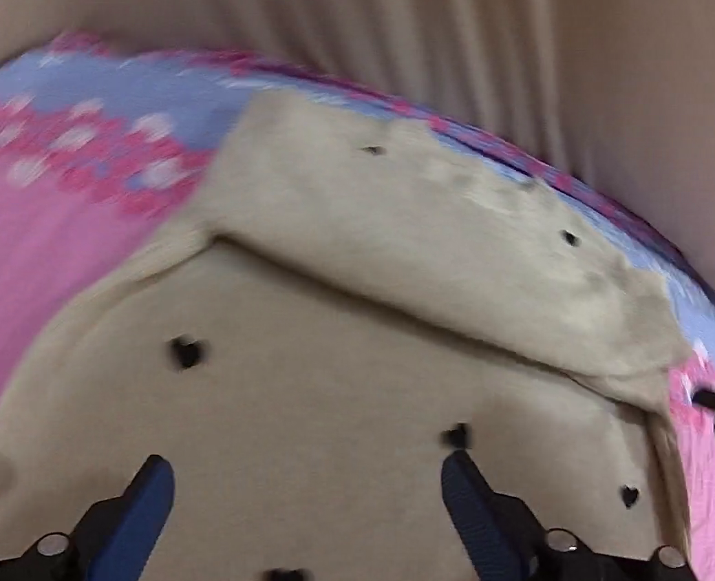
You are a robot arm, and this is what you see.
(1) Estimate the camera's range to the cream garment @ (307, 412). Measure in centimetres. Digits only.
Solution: 22.3
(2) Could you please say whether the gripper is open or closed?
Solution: The gripper is open.
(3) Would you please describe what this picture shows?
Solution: A gripper is held over a beige piece of fabric with small black hearts, partly folded over and lying on a pink and blue patterned cloth.
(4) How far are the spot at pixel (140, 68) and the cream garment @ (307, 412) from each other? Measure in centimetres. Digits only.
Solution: 47.1
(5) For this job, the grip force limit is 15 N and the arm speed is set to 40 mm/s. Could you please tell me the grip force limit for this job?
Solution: The grip force limit is 15 N.
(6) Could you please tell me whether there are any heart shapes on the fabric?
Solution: Yes, there are.
